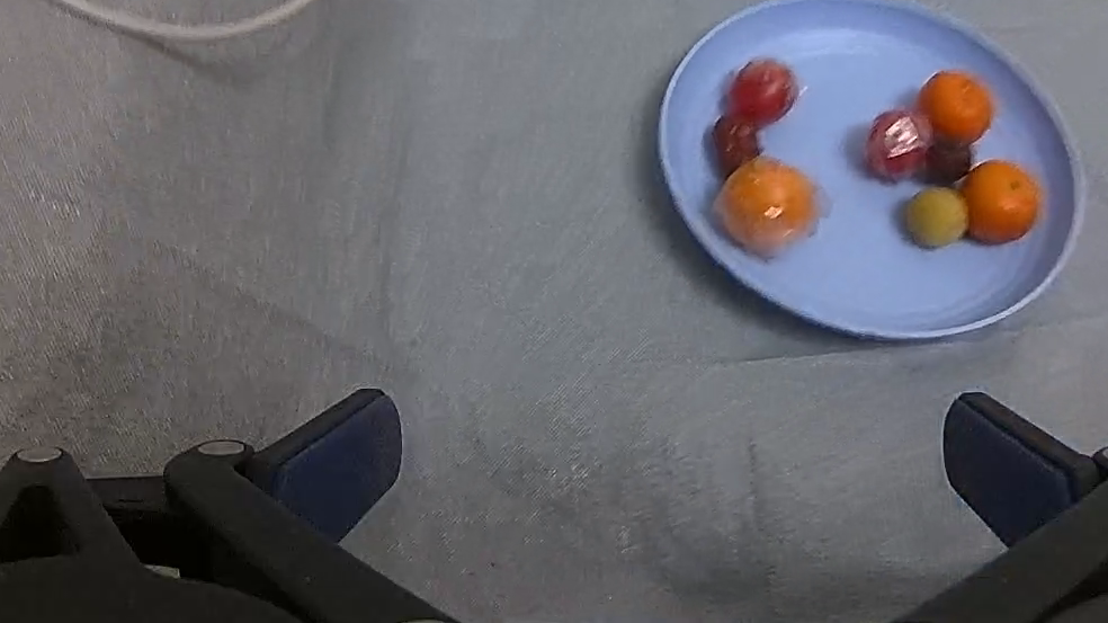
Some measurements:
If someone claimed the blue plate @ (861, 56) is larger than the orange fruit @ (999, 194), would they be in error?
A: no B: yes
A
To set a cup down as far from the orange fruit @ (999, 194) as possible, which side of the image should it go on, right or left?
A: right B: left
B
